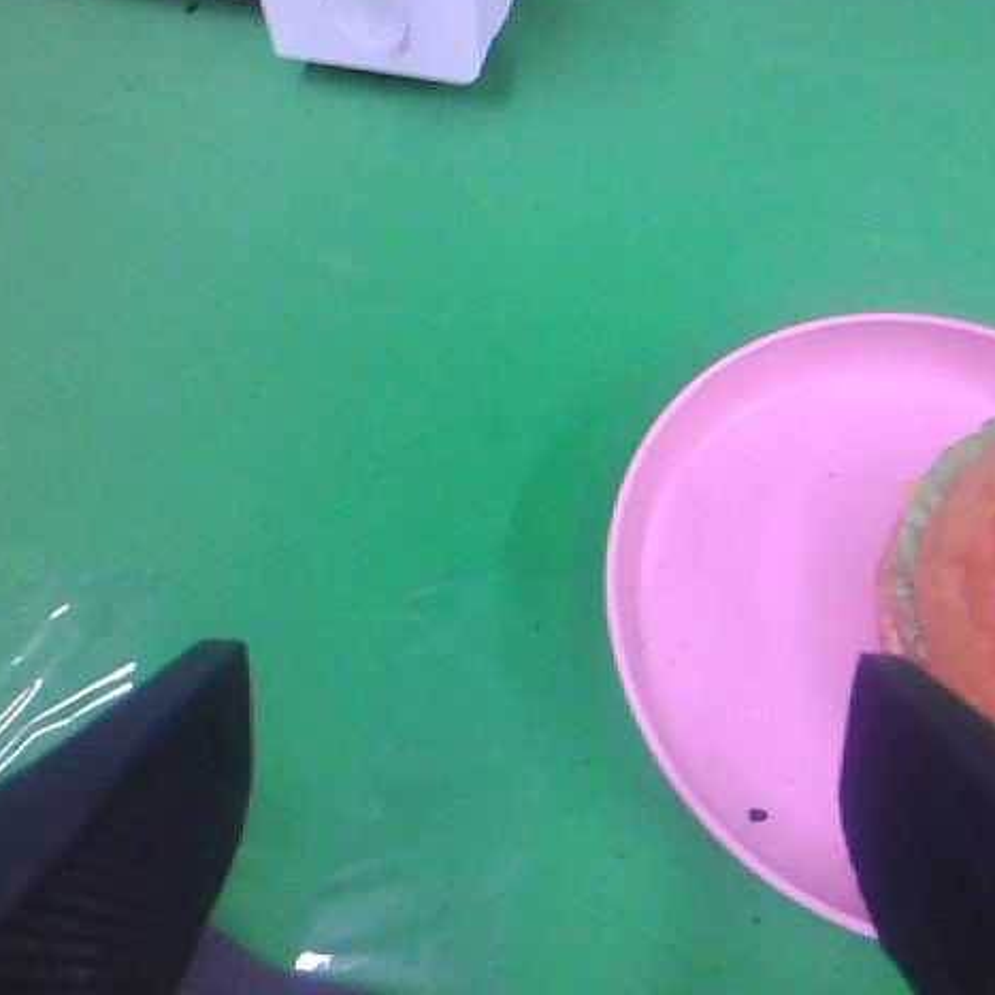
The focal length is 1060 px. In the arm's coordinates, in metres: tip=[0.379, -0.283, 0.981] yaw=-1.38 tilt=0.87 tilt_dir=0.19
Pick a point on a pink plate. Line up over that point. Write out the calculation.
Pink plate: pixel (746, 548)
Going straight down, the gripper lands at: (539, 926)
Offset right in the image ≈ 0.073 m
Offset up in the image ≈ 0.121 m
Image right, in the arm's axes = (cos(yaw), sin(yaw)) = (cos(-1.38), sin(-1.38)) = (0.190, -0.982)
Image up, in the arm's axes = (-sin(yaw), cos(yaw)) = (0.982, 0.190)
Move = offset right × image right + offset up × image up = 0.073 × (0.190, -0.982) + 0.121 × (0.982, 0.190) = (0.133, -0.049) m
Goal = tip + move = (0.379, -0.283) + (0.133, -0.049) = (0.512, -0.332) m
Length of the move = √(0.133² + (-0.049)²) = 0.142 m
Lined up already (within 0.02 m)? 0.142 ≥ 0.02, so no
